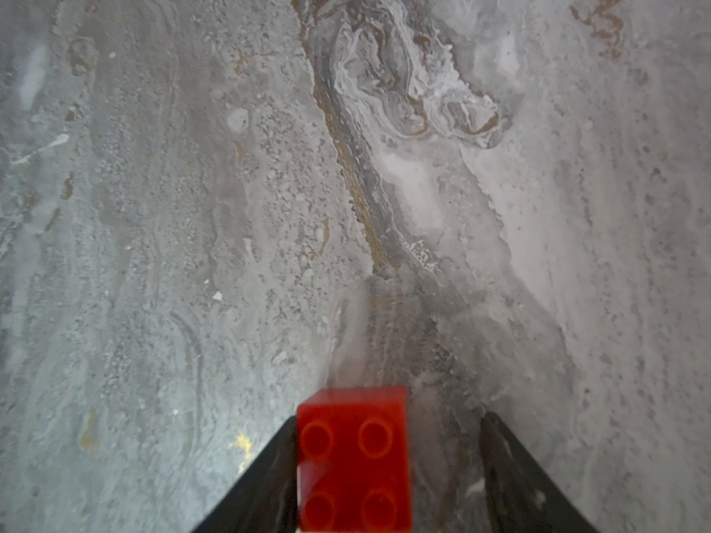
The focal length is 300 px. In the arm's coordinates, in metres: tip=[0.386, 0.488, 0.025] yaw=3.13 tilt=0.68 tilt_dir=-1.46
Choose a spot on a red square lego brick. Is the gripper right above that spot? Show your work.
Red square lego brick: pixel (354, 461)
Going straight down, the gripper lands at: (396, 432)
Offset right in the image ~ -0.010 m
Offset up in the image ~ -0.002 m
Image right, in the arm's axes = (cos(yaw), sin(yaw)) = (cos(3.13), sin(3.13)) = (-1.000, 0.012)
Image up, in the arm's axes = (-sin(yaw), cos(yaw)) = (-0.012, -1.000)
Move = offset right * image right + offset up * image up = -0.010 * (-1.000, 0.012) + (-0.002) * (-0.012, -1.000) = (0.010, 0.002) m
New position = tip + move = (0.386, 0.488) + (0.010, 0.002) = (0.396, 0.490) m
Length of the move = sqrt(0.010**2 + 0.002**2) = 0.010 m
Lined up (within 0.02 m)? 0.010 < 0.02, so yes
